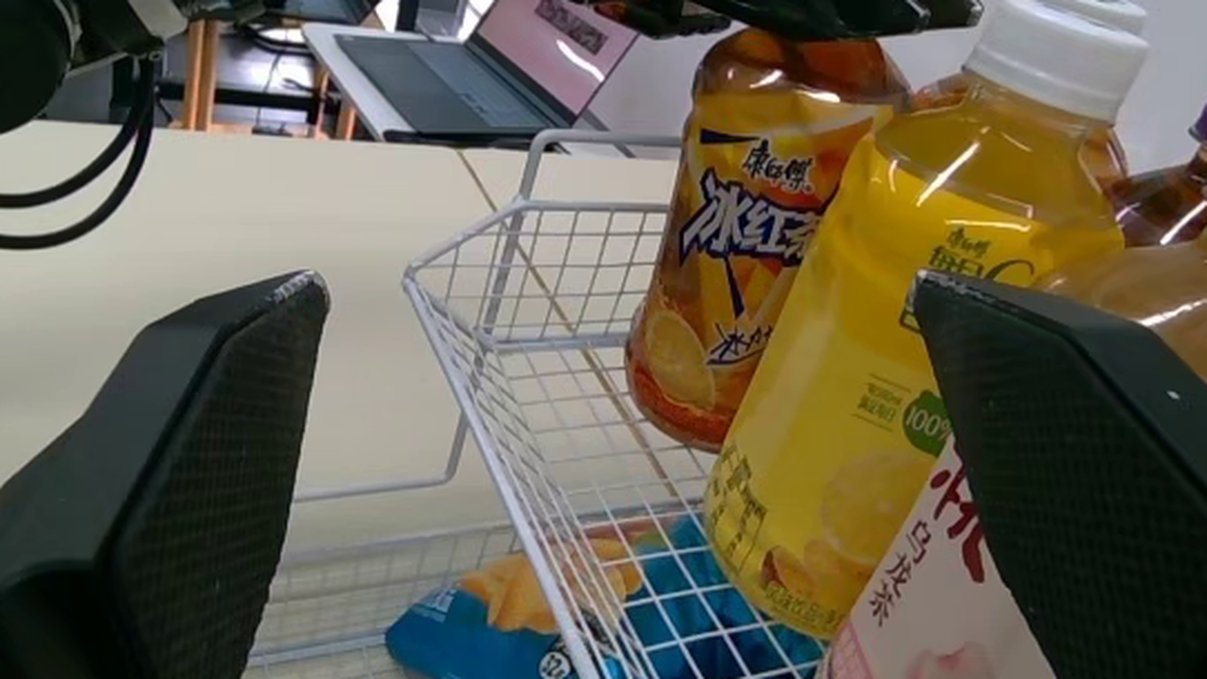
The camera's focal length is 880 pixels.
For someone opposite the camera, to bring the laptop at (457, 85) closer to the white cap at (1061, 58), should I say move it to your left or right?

left

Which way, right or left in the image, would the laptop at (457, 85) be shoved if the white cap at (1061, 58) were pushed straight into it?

left

